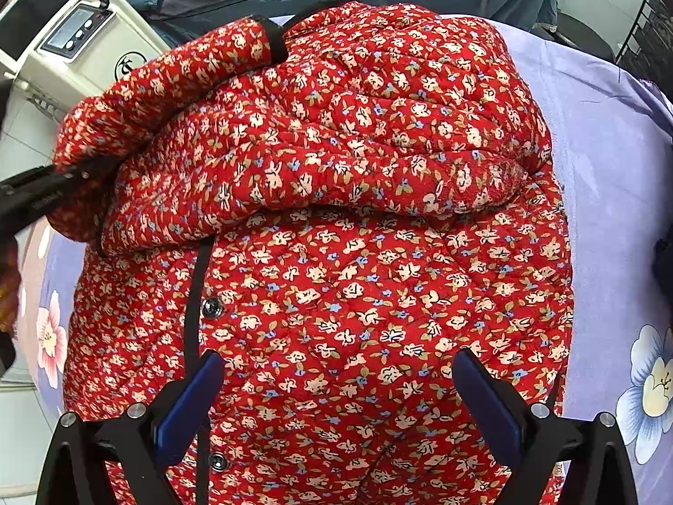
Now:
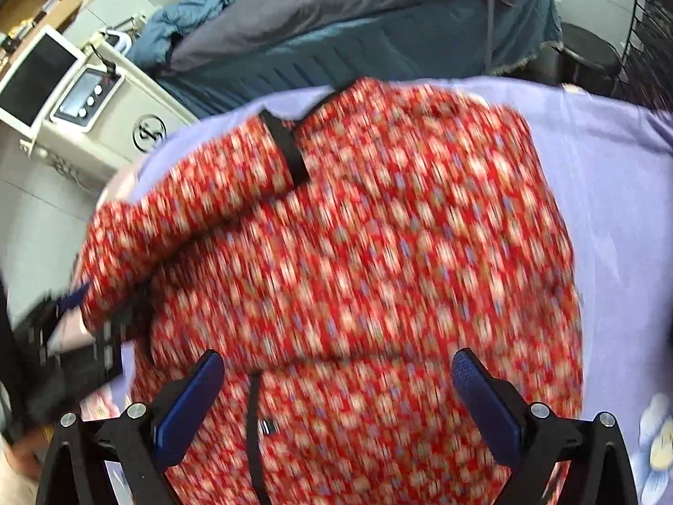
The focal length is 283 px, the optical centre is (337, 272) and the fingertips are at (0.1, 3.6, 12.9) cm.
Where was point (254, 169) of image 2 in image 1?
[235, 37]
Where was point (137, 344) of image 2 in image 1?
[89, 245]
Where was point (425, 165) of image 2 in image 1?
[403, 44]
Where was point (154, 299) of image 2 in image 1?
[117, 184]
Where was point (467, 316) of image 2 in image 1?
[444, 164]
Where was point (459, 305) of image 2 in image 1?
[435, 155]
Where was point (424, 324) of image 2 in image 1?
[397, 173]
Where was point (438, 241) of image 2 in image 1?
[412, 102]
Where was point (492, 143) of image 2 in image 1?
[467, 35]
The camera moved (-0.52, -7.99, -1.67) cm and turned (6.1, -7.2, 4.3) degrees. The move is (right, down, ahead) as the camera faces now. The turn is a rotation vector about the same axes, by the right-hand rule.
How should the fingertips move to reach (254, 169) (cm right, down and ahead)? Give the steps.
In image 1: (235, 37)
Lens distortion: too large to triangulate
Estimated depth ≈ 21.2 cm
Right of the camera ≈ -6.7 cm
Down from the camera ≈ -8.3 cm
From the fingertips = (right, down, depth) − fingertips = (-6.7, -8.3, 21.2) − (0.1, 3.6, 12.9) = (-6.8, -11.9, 8.3) cm
If I closed now, would that point be between the fingertips? no
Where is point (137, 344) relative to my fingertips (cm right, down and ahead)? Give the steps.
In image 1: (89, 245)
Lens distortion: too large to triangulate
Estimated depth ≈ 25.8 cm
Right of the camera ≈ -23.1 cm
Down from the camera ≈ 8.3 cm
From the fingertips = (right, down, depth) − fingertips = (-23.1, 8.3, 25.8) − (0.1, 3.6, 12.9) = (-23.2, 4.7, 12.9) cm
If I closed now, would that point be between the fingertips? no
